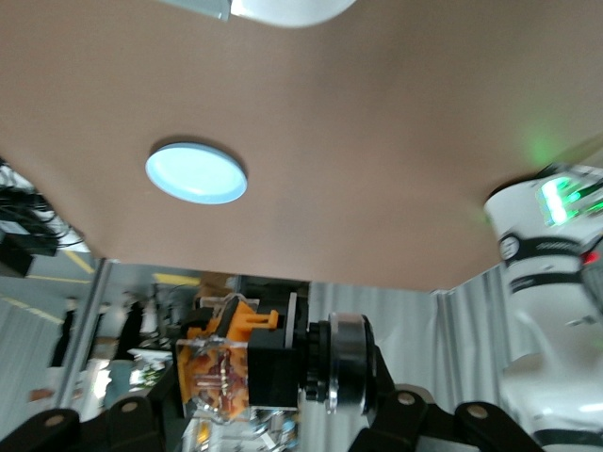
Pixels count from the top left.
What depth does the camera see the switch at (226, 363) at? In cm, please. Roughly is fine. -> approximately 12 centimetres
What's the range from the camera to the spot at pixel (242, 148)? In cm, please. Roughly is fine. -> approximately 64 centimetres
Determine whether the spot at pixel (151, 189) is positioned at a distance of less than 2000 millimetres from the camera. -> yep
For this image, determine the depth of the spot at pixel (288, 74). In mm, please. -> approximately 492 millimetres
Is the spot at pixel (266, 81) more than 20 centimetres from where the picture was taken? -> yep
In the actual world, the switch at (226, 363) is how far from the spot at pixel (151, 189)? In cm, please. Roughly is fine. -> approximately 75 centimetres
